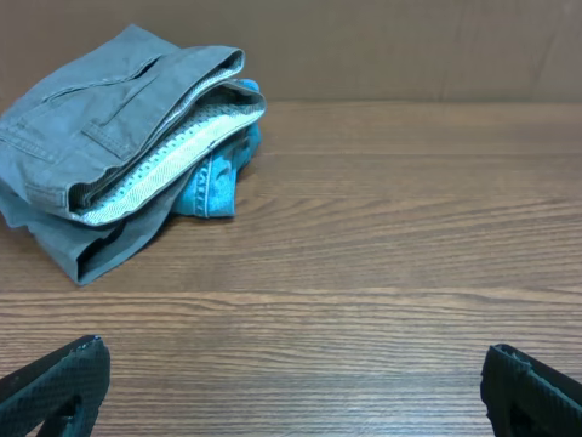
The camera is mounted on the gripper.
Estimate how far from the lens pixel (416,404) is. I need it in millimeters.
about 240 millimeters
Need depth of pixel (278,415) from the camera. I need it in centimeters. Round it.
about 24 centimeters
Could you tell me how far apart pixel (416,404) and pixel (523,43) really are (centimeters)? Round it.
about 55 centimeters
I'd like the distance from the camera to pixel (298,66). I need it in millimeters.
about 571 millimeters
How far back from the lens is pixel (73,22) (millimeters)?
about 527 millimeters
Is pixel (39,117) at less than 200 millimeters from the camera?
nope
